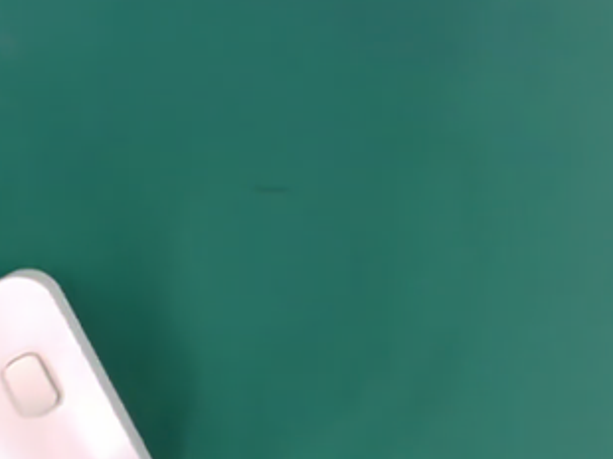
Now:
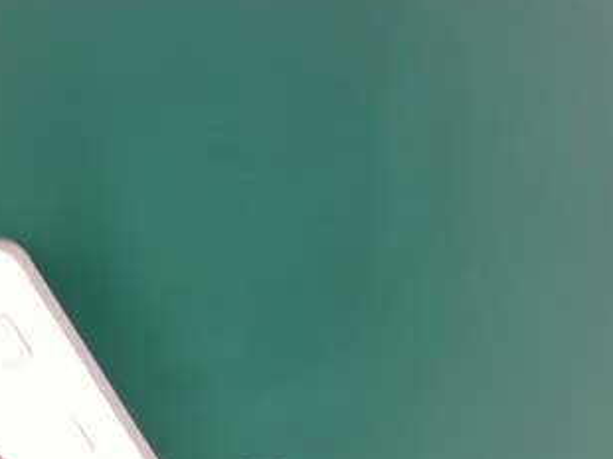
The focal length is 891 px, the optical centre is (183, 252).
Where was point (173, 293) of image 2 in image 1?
[214, 340]
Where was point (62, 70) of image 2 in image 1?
[110, 92]
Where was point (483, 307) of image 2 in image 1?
[555, 374]
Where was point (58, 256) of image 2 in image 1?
[92, 291]
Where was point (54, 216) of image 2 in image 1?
[91, 248]
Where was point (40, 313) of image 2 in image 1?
[71, 352]
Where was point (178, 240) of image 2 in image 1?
[224, 281]
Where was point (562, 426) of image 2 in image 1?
out of view
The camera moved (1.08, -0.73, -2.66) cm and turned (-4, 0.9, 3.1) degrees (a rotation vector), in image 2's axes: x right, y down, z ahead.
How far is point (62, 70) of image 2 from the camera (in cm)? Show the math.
Match in image 1: (110, 92)
Lens distortion: small
With the camera's turn undone = (110, 92) rotated by (4, -0.9, -3.1) degrees = (84, 31)
Parallax in y = 31 − 70 = -39 px
Pixels from centre = 31 − 252 = -221 px
Depth = (focal length × move down − pixels from centre × move ahead) ÷ parallax = (891 × (-0.73) − (-221) × (-2.66)) ÷ (-39) = (-650.43 − 587.86) ÷ (-39) = -1238.29 ÷ (-39) = 31.8 cm
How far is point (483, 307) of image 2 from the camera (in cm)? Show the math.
Match in image 1: (555, 374)
Lens distortion: small
With the camera's turn undone = (555, 374) rotated by (4, -0.9, -3.1) degrees = (541, 291)
Parallax in x = 541 − 483 = 58 px
Pixels from centre = 541 − 183 = 358 px
Depth = (focal length × move right − pixels from centre × move ahead) ÷ parallax = (891 × 1.08 − 358 × (-2.66)) ÷ 58 = (962.28 − (-952.28)) ÷ 58 = 1914.56 ÷ 58 = 33.0 cm
